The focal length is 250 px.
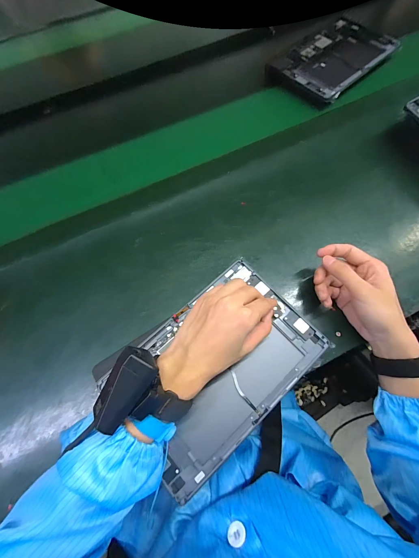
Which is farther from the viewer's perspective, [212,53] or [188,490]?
[212,53]

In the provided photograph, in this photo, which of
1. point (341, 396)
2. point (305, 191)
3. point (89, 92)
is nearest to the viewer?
point (305, 191)

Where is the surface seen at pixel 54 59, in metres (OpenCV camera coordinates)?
(-0.484, -0.686, 0.794)

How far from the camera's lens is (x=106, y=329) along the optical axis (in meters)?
0.377

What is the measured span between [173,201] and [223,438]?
0.367 metres

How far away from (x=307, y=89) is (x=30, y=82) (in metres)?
0.828

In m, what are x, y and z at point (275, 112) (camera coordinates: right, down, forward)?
(0.128, -0.324, 0.494)

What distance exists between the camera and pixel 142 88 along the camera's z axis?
62.2 centimetres

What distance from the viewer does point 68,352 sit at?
36.6cm

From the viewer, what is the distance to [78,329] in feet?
1.241

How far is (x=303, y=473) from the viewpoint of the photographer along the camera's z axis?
0.355 meters

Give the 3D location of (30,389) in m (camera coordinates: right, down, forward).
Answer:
(-0.246, 0.152, 0.350)

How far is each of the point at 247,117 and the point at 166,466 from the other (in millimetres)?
575

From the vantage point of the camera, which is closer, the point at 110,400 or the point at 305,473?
the point at 110,400

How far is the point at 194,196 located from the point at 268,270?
18.8cm

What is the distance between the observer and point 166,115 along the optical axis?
0.676 metres

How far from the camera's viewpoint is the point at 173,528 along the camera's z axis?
32.8 centimetres

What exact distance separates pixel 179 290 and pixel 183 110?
0.544 m

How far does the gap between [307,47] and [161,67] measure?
1.087 feet

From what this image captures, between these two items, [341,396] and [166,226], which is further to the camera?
[341,396]

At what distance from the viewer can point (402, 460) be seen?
0.304 m

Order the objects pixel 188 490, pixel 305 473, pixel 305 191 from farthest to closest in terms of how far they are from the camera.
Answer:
1. pixel 305 191
2. pixel 305 473
3. pixel 188 490

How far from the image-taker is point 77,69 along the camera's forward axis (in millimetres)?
875
